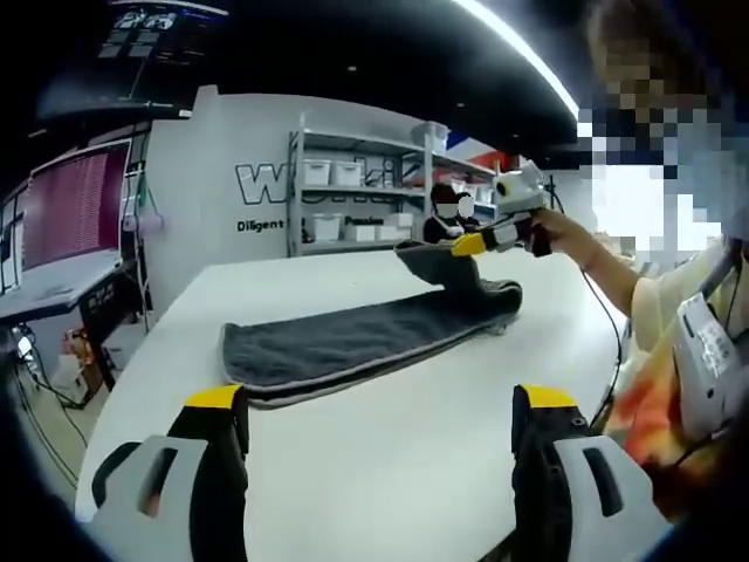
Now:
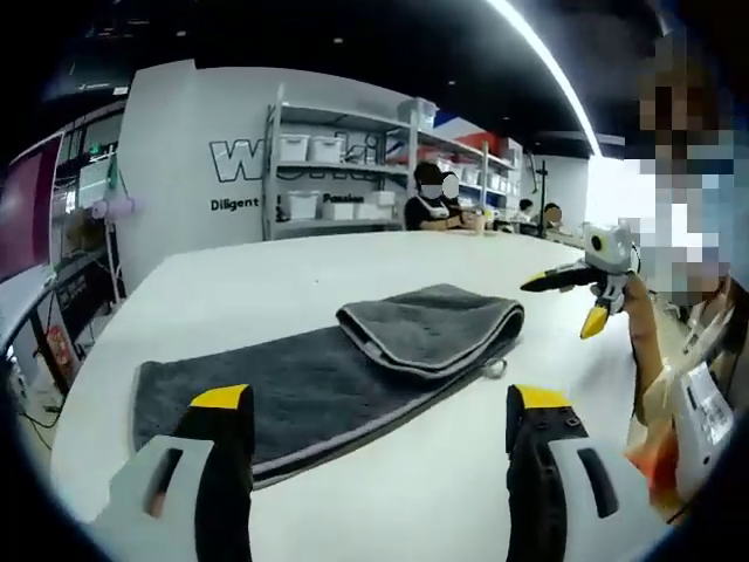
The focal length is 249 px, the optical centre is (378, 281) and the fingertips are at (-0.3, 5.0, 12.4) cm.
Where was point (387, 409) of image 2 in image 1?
[405, 348]
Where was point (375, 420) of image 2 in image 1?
[393, 355]
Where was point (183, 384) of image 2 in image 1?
[263, 338]
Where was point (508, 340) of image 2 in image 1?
[509, 314]
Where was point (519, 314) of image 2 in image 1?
[515, 290]
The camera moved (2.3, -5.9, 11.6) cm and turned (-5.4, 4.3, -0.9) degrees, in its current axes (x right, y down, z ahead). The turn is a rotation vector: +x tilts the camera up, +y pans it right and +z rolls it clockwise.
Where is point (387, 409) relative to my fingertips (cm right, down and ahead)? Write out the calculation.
Match in image 1: (405, 348)
Lens distortion: too large to triangulate
Estimated depth ≈ 19.3 cm
Right of the camera ≈ 0.8 cm
Down from the camera ≈ 11.0 cm
Offset = (right, down, depth) − fingertips = (0.8, 11.0, 19.3) − (-0.3, 5.0, 12.4) = (1.1, 6.0, 6.9) cm
Between the fingers? no
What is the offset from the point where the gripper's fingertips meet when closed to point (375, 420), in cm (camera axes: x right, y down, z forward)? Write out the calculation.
Match in image 1: (393, 355)
Lens distortion: too large to triangulate
Estimated depth ≈ 18.0 cm
Right of the camera ≈ -0.3 cm
Down from the camera ≈ 11.4 cm
Offset = (right, down, depth) − fingertips = (-0.3, 11.4, 18.0) − (-0.3, 5.0, 12.4) = (0.0, 6.4, 5.6) cm
Between the fingers? no
